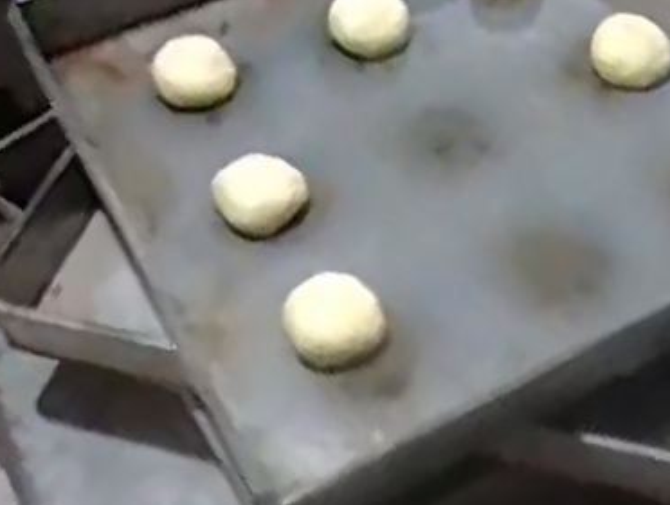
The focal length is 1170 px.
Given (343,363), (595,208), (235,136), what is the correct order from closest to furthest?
(343,363)
(595,208)
(235,136)

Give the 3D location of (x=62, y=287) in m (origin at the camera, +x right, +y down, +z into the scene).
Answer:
(-0.191, 0.024, 0.837)

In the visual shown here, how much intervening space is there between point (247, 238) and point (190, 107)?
5.16 inches

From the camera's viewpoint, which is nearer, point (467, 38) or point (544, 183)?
point (544, 183)

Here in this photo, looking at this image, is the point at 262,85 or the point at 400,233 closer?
the point at 400,233

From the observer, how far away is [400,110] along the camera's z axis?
80.8 cm

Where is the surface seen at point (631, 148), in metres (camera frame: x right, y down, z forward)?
(0.197, -0.069, 0.765)

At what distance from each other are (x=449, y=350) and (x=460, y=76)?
230mm

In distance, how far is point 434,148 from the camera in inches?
30.87

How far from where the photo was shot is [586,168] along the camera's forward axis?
29.73 inches

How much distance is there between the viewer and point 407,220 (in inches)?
29.53

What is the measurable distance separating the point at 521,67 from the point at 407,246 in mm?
177

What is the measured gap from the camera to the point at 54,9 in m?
0.857

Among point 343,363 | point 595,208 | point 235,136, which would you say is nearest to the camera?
point 343,363

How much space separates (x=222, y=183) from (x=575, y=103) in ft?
0.819

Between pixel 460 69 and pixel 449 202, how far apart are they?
12.5cm

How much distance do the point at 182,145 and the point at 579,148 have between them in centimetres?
27.1

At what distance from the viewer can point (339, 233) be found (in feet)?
2.462

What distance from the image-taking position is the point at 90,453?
79.4 cm

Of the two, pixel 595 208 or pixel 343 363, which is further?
pixel 595 208

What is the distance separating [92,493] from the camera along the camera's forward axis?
77.3cm

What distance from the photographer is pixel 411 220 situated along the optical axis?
75.0 cm

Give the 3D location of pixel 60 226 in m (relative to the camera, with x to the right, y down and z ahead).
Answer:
(-0.200, -0.019, 0.869)
